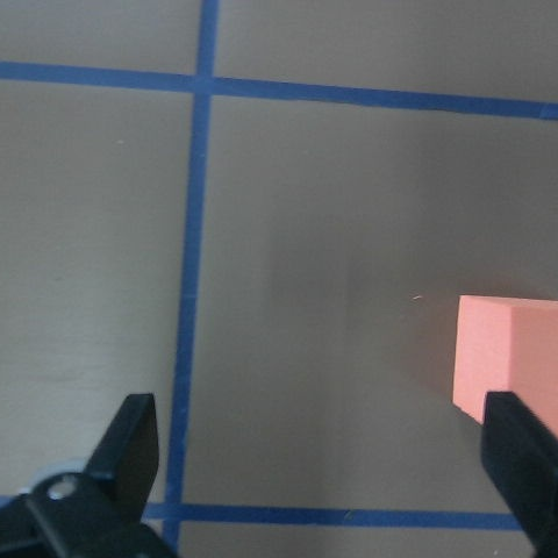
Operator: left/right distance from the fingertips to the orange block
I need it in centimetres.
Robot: right by 11.2
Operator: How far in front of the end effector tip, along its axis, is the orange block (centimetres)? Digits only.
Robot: 9.3
